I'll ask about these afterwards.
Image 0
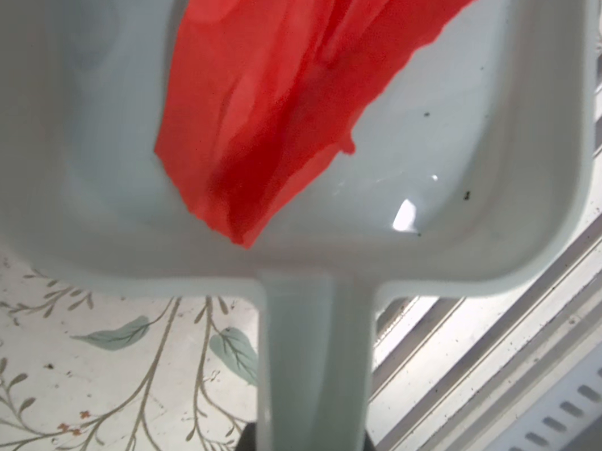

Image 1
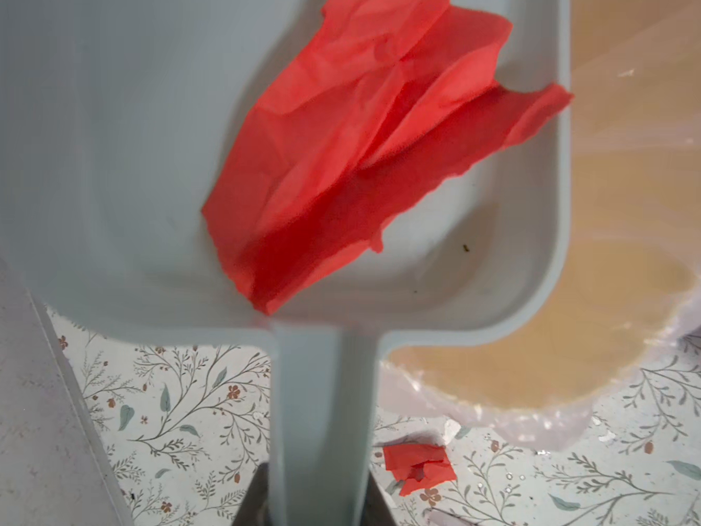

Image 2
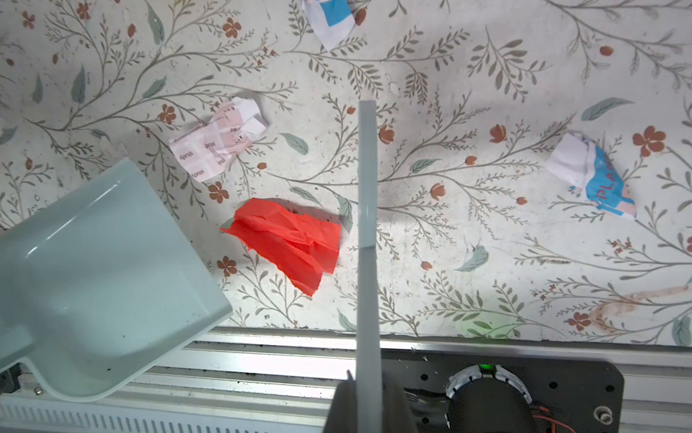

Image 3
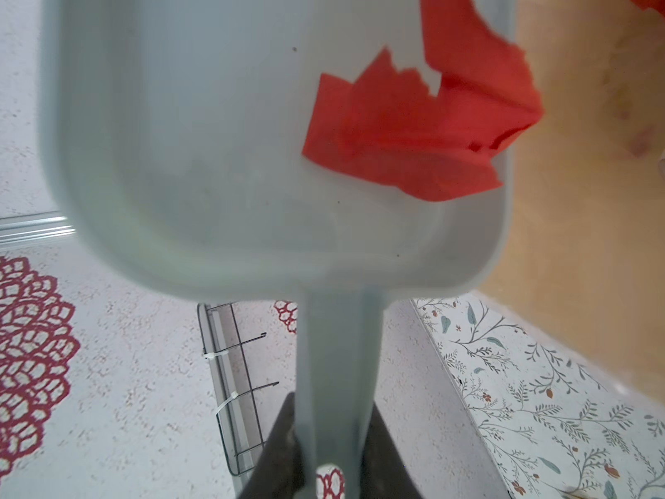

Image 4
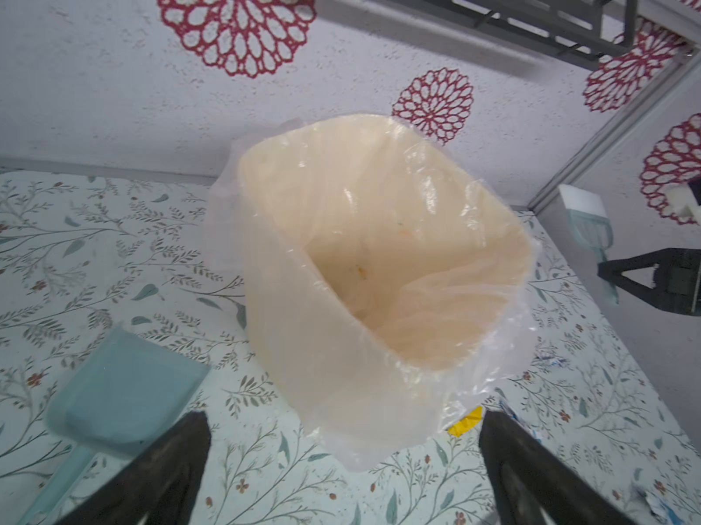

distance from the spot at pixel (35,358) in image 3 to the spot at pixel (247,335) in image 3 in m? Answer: Somewhere around 0.297 m.
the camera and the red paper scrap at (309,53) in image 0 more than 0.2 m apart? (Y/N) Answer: N
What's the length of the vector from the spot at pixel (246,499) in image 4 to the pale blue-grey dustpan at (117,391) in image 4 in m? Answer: Close to 0.181 m.
